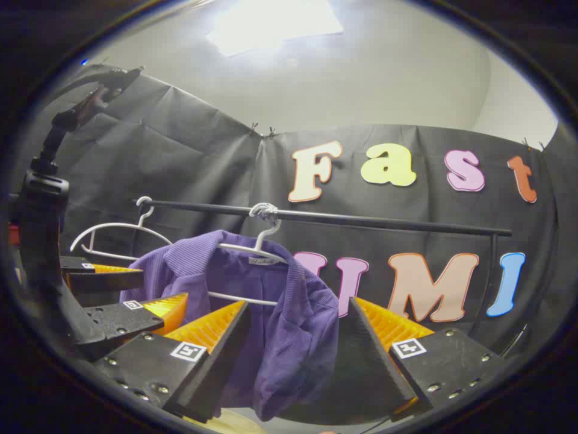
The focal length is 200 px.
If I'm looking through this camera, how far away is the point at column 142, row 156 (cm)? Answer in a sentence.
The point at column 142, row 156 has a depth from the camera of 56.9 cm.

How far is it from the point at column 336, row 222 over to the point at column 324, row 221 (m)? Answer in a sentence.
In the real scene, the point at column 336, row 222 and the point at column 324, row 221 are separated by 0.020 m, point to point.

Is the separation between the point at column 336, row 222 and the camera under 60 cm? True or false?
True.

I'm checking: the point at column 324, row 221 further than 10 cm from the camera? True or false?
True.

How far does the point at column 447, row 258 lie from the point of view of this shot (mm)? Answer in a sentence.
The point at column 447, row 258 appears at a camera distance of 477 mm.

